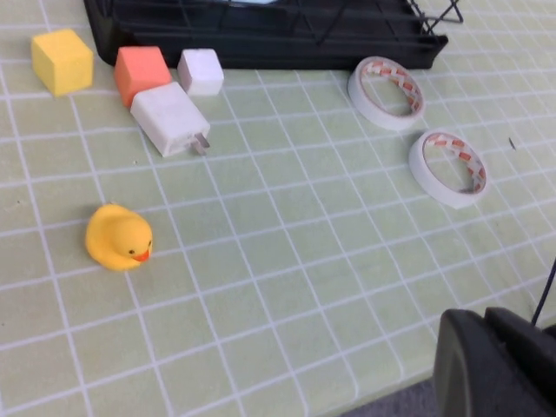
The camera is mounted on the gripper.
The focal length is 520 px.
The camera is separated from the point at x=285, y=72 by 57.0 cm.
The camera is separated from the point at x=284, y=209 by 47.3 cm.
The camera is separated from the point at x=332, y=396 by 40.2 cm.
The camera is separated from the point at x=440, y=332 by 11.0 cm.
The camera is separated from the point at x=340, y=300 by 44.8 cm.
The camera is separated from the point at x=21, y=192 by 38.8 cm.
